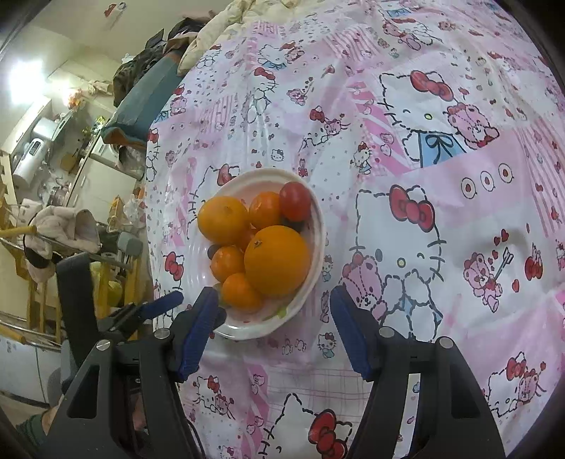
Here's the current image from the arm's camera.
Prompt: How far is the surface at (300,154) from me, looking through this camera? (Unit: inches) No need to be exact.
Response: 10 in.

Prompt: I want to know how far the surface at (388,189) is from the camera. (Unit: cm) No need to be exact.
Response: 17 cm.

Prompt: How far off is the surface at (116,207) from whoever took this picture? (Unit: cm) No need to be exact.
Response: 169 cm.

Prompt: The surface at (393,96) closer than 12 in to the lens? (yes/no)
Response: Yes.

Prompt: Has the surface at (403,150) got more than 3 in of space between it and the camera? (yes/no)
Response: Yes.

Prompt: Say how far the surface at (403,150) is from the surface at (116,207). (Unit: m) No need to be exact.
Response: 2.24 m.

